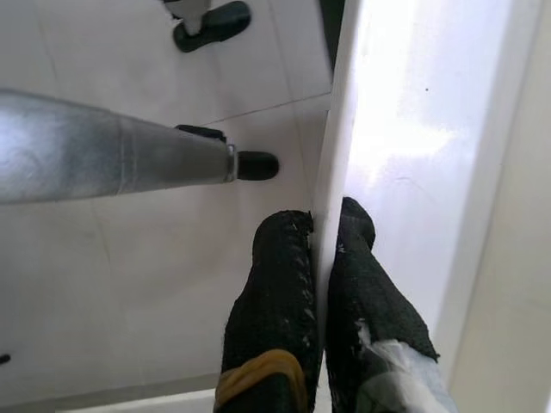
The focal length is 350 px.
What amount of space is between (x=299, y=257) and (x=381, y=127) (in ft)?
0.241

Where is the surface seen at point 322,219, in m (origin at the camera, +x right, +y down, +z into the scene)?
(0.010, 0.003, 0.074)

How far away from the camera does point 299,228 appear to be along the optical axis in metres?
0.077

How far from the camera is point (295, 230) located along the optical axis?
2.98 inches

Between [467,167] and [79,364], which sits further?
[79,364]

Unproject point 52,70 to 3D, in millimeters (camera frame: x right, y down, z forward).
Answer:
(-456, -275, 705)

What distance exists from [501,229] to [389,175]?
0.076 metres

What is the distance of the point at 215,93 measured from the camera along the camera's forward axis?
2.229ft

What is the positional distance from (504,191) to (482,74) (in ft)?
0.179

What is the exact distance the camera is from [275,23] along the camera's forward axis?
0.658 m

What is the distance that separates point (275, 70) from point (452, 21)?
0.581 metres

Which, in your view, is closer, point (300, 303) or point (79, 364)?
point (300, 303)

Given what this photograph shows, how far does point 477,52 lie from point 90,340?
3.217 feet

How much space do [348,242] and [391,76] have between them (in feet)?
0.258

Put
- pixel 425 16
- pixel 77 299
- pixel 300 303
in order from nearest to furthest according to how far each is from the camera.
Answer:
pixel 300 303 < pixel 425 16 < pixel 77 299

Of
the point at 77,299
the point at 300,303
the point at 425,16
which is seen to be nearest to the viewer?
the point at 300,303

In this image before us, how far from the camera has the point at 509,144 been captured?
155 mm

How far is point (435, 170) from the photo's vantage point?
136mm

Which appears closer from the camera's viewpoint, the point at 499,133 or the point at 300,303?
the point at 300,303

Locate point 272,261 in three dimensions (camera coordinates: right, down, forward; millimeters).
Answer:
(-1, 11, 67)

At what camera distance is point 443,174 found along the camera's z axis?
0.139m

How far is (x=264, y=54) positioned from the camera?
26.05 inches

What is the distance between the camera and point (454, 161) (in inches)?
5.53
